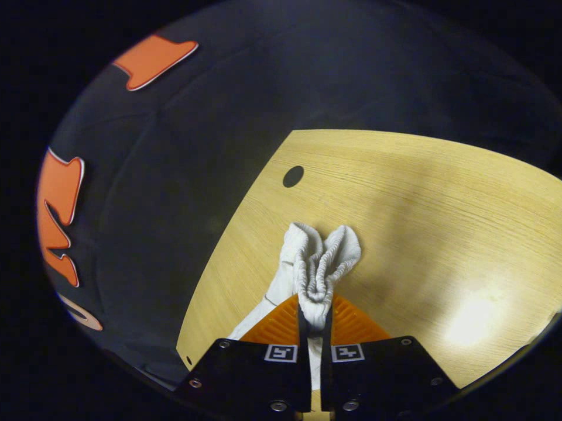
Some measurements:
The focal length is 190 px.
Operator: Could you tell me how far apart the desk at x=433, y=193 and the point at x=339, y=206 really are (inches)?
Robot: Looks like 5.8 in.
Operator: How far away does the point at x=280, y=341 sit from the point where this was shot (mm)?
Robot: About 73 mm.
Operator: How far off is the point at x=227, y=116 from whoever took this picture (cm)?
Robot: 41.7 cm or so.
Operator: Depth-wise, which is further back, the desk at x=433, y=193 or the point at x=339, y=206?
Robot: The point at x=339, y=206 is the more distant one.
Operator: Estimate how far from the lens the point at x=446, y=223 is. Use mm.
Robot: The camera is 157 mm from the point at x=446, y=223.
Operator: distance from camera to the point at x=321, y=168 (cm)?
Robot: Estimated at 36.0 cm.
